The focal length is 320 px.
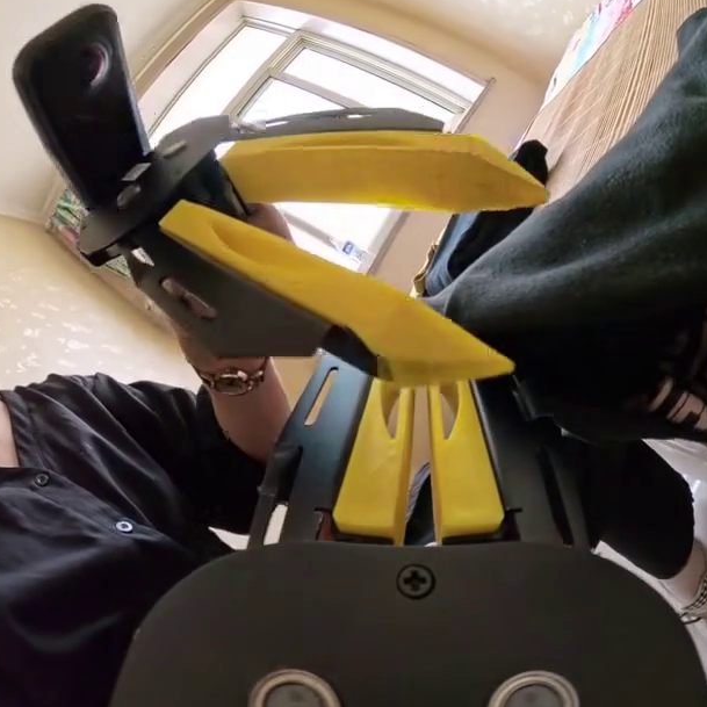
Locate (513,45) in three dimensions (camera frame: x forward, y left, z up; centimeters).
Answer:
(115.5, -80.8, 172.3)

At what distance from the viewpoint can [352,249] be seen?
1.646m

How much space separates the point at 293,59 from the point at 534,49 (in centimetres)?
155.1

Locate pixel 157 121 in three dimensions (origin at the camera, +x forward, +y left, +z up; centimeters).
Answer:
(177.4, 149.2, 158.7)

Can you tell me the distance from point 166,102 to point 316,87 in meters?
1.131

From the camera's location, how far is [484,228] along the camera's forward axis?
20.55 inches

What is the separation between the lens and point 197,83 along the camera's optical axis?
173.2 centimetres

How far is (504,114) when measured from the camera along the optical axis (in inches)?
53.45

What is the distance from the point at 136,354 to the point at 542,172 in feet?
4.806

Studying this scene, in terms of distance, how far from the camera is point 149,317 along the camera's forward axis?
157.9 cm

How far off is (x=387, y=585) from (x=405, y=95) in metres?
2.308

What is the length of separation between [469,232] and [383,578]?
1.967 feet

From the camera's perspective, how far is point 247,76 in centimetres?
169.1

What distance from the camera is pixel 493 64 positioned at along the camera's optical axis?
1313mm

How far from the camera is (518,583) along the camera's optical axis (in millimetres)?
42

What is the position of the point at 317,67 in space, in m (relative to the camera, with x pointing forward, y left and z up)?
(1.664, 0.329, 1.860)

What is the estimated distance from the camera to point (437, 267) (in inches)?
26.45

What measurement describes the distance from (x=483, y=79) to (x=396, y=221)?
40.76 inches
